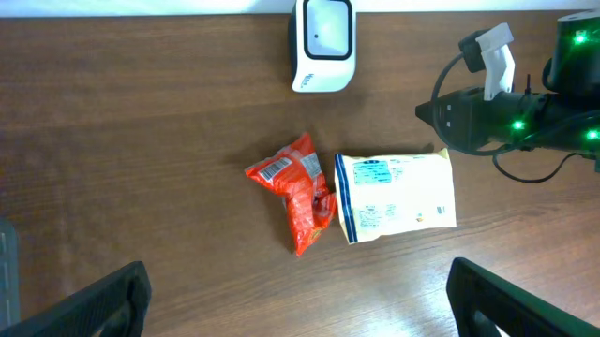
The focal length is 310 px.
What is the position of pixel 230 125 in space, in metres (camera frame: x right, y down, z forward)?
(-0.105, -0.064, 0.448)

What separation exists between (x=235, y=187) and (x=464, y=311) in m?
0.38

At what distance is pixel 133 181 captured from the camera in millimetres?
402

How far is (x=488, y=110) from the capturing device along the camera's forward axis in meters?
0.34

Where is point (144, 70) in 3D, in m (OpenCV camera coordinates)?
(-0.222, -0.140, 0.428)

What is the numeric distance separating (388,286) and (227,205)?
0.28 m

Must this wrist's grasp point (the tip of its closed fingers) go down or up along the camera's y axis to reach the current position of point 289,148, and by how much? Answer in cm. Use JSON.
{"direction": "up", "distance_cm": 6.3}

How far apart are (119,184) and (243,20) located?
307mm

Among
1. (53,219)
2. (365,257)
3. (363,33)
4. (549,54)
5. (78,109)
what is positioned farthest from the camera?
(549,54)

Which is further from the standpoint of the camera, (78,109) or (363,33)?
(363,33)

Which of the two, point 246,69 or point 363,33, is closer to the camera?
point 246,69

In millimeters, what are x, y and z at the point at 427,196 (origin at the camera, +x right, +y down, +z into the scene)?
(194, 41, 468)

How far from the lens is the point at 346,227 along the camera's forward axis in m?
0.43

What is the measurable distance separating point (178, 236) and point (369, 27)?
467 millimetres

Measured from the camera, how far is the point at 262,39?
48.2 cm

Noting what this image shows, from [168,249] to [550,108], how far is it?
46.4cm

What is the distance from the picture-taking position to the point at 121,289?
81 millimetres

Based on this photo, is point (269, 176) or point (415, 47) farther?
point (415, 47)

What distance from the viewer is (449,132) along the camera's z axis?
380 mm

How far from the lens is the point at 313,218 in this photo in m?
0.41

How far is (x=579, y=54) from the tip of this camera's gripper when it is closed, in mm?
315

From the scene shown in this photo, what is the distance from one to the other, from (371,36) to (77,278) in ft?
1.87

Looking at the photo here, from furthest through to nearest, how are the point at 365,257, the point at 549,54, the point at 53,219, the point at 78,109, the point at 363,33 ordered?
the point at 549,54
the point at 363,33
the point at 365,257
the point at 78,109
the point at 53,219

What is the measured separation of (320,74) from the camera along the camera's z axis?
44.1 centimetres

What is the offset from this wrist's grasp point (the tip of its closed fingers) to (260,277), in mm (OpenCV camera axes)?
(-57, 118, 331)

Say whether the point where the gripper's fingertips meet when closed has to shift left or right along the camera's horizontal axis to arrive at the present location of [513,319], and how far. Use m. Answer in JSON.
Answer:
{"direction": "right", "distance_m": 0.048}

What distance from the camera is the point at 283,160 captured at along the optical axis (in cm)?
41.3
